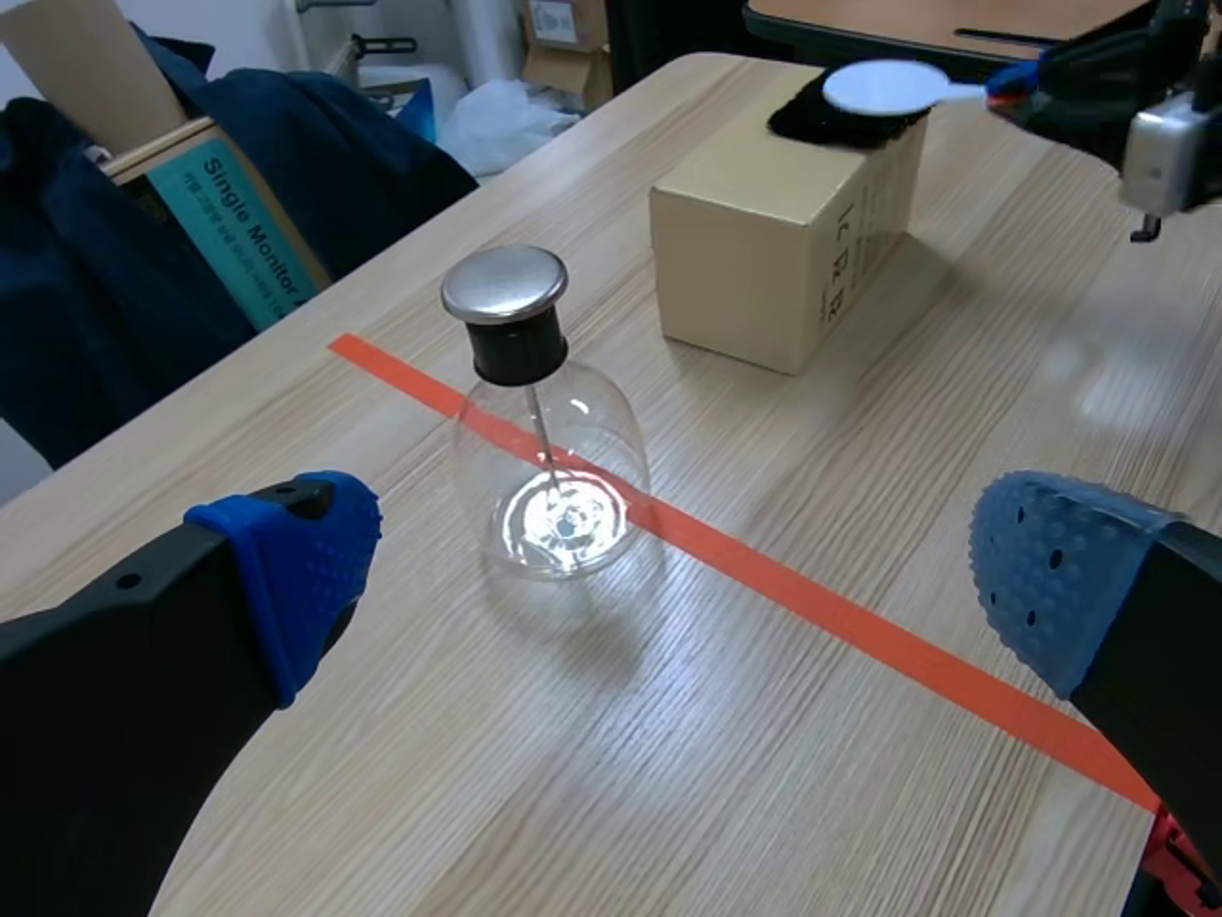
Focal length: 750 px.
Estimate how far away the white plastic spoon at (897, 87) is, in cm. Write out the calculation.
True span ≈ 9.2 cm
Endpoints: (821, 87), (984, 87)
Span in the image = 984 - 821 = 163 px
Depth = focal length × true span / span in the image = 750 × 9.2 / 163 = 42.3 cm
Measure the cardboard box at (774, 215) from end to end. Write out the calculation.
True span ≈ 16.0 cm
Endpoints: (682, 340), (849, 115)
Span in the image = √((849 - 682)² + (340 - 115)²) = 280 px
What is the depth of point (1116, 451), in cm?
38.3
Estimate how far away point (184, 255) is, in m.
0.55
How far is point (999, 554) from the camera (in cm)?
10.2
